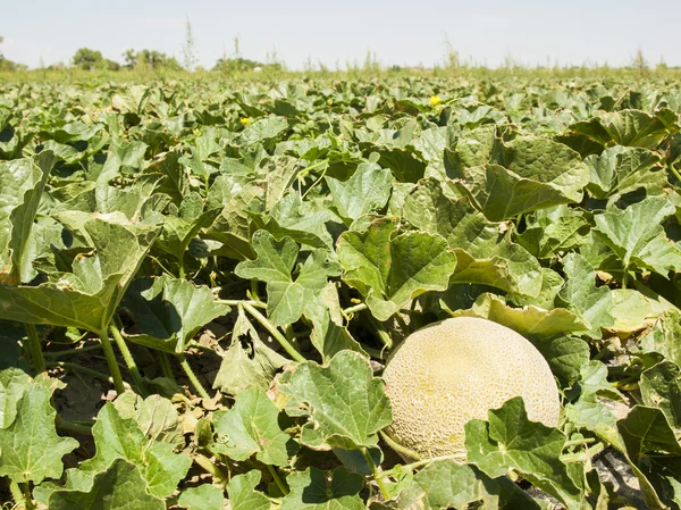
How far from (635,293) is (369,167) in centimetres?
97

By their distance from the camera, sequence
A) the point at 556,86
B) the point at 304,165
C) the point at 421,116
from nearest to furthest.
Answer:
the point at 304,165
the point at 421,116
the point at 556,86

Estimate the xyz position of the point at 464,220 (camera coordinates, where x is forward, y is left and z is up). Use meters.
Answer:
(1.77, -0.35, 0.10)

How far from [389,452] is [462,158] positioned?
1018mm

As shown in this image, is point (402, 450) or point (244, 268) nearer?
point (402, 450)

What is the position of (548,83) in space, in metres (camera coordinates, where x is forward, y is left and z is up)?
(11.19, -3.68, 3.03)

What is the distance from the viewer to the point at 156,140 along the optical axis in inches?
142

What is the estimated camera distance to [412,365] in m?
1.52

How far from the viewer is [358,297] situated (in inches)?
88.7

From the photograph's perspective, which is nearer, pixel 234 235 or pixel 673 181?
pixel 234 235

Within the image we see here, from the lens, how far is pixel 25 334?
1732 millimetres

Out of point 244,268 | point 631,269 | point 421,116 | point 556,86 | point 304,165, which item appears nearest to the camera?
point 244,268

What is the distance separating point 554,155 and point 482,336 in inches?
30.3

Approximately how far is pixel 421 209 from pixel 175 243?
779mm

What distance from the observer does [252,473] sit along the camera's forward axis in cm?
135

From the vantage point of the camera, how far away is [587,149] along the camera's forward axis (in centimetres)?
309

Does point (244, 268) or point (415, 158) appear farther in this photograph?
point (415, 158)

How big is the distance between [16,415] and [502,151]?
1.57 meters

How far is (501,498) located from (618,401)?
0.69 metres

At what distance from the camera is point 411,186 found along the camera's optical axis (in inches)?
91.2

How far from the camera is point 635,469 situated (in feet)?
4.44

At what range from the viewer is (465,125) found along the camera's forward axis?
11.1 ft

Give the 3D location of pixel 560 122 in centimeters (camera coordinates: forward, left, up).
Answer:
(371, -129, 78)
